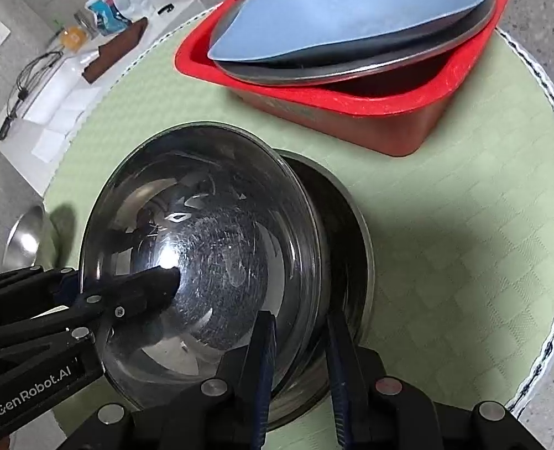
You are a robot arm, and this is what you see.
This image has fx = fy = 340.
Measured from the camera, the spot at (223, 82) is 0.198 metres away.
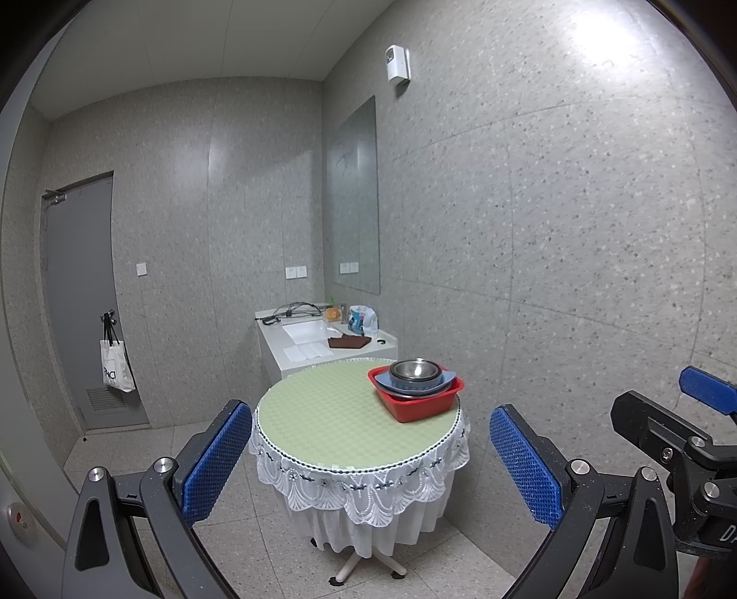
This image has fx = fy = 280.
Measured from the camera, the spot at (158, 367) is 1.818 metres away.
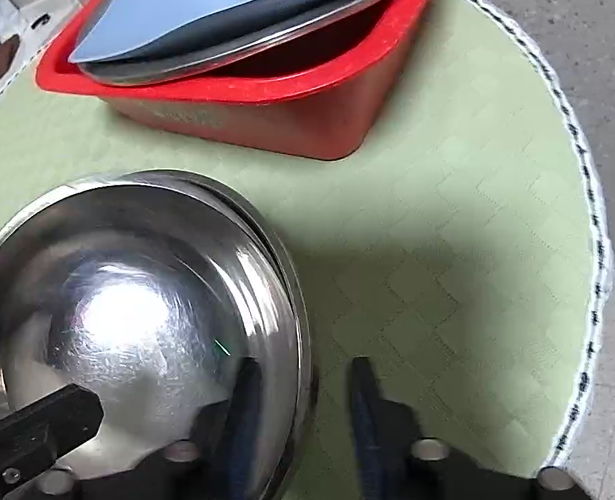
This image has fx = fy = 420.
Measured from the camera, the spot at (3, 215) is 0.273 metres away.
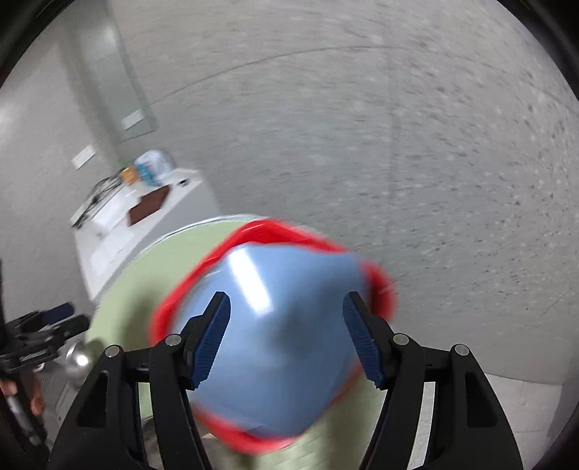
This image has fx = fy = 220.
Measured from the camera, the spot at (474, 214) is 0.298 metres away.
